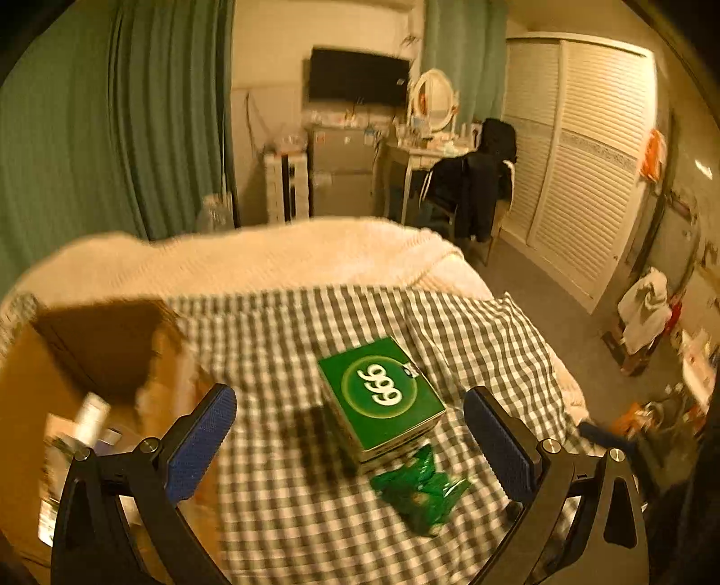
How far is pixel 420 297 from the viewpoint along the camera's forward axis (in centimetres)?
37.1

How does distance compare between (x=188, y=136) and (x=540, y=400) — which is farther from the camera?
(x=188, y=136)

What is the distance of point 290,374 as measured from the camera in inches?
11.83

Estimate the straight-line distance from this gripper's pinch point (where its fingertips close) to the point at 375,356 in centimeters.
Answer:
11.0

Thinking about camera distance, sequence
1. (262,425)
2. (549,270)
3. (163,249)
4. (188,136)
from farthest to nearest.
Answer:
(549,270) > (188,136) > (163,249) > (262,425)

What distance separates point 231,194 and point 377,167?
3.755 ft

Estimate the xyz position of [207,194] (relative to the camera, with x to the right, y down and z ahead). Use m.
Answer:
(-1.086, -0.876, 1.799)

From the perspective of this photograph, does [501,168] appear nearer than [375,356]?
No

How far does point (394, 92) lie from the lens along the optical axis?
61.65 inches

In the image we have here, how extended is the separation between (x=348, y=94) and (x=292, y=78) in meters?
0.418

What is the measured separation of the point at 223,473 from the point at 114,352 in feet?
0.542

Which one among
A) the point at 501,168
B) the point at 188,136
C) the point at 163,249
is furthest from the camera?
the point at 188,136

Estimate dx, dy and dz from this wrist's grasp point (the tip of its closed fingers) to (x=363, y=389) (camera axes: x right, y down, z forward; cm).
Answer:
(1.2, 2.9, 8.1)

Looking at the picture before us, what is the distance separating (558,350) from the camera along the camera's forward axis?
120.5 centimetres

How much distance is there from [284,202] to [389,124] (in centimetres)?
103.4

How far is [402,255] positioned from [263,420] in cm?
36.2

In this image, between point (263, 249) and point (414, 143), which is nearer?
point (263, 249)

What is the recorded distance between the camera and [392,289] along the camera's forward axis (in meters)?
0.390

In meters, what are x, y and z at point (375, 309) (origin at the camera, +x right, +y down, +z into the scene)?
(0.034, 0.001, 0.358)

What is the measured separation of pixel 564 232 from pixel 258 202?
235.0 cm

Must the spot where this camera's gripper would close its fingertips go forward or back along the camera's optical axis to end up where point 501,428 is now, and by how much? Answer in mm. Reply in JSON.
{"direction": "back", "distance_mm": 49}

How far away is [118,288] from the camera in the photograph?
15.37 inches

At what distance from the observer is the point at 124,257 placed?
0.425 m

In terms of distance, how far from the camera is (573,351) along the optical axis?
1193 millimetres

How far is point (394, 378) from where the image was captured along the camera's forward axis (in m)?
0.222

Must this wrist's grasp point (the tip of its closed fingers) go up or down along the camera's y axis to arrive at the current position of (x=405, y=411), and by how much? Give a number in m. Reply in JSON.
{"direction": "down", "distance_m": 0.044}

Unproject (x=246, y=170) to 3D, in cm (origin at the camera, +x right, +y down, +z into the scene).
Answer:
(-74.9, -101.4, 175.8)
